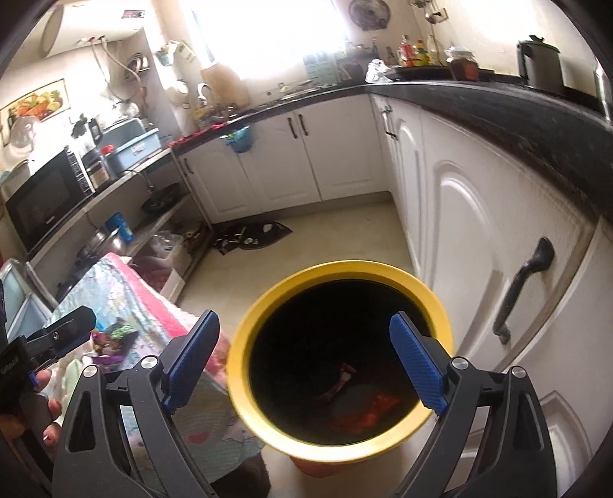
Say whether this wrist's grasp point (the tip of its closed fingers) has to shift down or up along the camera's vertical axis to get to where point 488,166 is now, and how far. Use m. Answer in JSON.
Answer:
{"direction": "up", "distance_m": 0.121}

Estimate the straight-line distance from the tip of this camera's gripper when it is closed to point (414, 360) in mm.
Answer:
65

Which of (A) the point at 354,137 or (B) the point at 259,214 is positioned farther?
(B) the point at 259,214

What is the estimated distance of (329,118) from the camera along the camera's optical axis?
1.100 meters

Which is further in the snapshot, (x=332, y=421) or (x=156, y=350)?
(x=332, y=421)

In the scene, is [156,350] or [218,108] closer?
[156,350]

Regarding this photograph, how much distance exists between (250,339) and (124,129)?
1.717 metres

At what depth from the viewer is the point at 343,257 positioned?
3.795 ft

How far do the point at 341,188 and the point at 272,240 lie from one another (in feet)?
1.735

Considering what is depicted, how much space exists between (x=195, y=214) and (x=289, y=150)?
86.1 cm

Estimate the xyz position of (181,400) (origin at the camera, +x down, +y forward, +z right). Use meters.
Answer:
(0.054, 0.063, -0.045)

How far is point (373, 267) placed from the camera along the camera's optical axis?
32.4 centimetres

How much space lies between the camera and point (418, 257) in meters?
0.709

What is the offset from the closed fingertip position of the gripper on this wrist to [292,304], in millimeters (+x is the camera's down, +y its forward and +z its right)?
(45, 226, -19)

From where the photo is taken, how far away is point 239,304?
110.8 centimetres

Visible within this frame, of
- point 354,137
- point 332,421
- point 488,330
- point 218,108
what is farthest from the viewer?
point 218,108

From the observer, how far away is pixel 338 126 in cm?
112.5

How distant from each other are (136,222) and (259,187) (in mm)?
945

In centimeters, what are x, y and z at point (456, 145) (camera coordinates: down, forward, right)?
(-13.8, 23.7, 19.7)

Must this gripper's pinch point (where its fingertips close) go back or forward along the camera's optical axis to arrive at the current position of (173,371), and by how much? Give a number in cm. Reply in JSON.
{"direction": "back", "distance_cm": 6.3}

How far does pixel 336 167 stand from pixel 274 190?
1.366 feet

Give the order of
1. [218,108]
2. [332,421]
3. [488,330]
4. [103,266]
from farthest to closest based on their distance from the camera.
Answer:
[218,108] → [103,266] → [332,421] → [488,330]

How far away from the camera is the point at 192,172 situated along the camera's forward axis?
142.7 cm

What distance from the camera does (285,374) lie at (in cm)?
35.0

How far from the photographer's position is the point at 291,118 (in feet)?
3.699

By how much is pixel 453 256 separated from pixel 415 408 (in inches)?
10.33

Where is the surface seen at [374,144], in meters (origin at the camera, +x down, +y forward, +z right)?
(-0.584, 1.151, 0.379)
